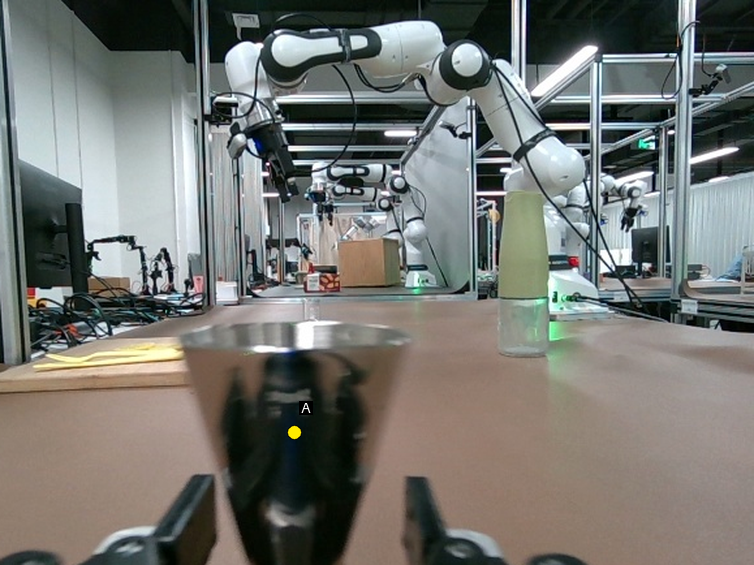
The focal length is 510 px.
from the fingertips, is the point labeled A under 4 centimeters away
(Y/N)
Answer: N
